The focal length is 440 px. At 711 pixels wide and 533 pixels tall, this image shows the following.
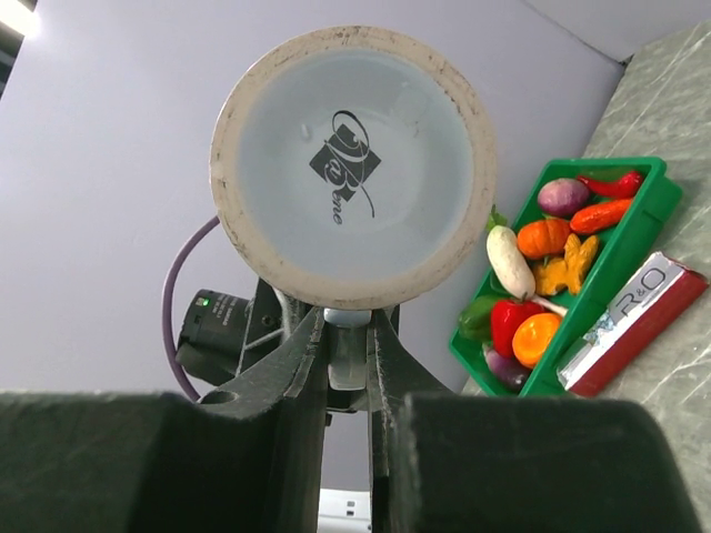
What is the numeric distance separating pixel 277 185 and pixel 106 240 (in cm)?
71.0

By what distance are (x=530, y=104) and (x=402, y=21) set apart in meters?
0.27

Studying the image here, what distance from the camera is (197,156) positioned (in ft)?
2.29

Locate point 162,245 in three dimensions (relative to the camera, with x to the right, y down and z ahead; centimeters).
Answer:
(-32.8, -2.9, 70.9)

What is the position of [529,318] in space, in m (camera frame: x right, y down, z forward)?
(0.233, 0.076, 0.613)

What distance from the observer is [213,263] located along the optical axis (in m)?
0.73

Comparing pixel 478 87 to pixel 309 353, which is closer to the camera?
pixel 309 353

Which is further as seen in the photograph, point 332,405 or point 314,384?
point 332,405

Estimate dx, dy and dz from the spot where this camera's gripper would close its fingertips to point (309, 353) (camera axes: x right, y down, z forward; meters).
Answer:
(-0.007, 0.002, -0.049)

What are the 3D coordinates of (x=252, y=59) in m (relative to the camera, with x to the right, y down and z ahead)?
(-0.177, -0.326, 0.691)

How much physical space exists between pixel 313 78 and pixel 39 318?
0.79 m

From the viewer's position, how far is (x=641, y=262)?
0.55m

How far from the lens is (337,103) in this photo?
0.10 meters

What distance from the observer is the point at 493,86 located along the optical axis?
2.508 ft

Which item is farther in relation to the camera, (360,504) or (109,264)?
(109,264)

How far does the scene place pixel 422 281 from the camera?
102 mm

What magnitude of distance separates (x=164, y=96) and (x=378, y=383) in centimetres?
73.1

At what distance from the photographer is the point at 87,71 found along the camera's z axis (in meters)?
0.66

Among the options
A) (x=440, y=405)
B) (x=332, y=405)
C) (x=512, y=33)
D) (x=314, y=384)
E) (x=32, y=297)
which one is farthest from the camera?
(x=512, y=33)

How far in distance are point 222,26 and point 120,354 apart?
557 millimetres

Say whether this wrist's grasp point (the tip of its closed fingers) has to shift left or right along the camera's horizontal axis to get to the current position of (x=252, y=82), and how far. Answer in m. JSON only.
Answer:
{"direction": "left", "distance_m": 0.020}

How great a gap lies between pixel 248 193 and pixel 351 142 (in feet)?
0.09

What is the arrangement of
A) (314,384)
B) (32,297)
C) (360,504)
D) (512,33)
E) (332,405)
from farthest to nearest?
1. (512,33)
2. (32,297)
3. (360,504)
4. (332,405)
5. (314,384)

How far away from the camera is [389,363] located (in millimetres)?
94

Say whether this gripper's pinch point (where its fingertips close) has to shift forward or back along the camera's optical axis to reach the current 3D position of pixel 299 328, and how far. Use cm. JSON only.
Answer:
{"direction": "back", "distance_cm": 2.8}

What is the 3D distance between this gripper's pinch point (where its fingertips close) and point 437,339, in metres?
0.69

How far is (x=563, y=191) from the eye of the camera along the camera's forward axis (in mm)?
670
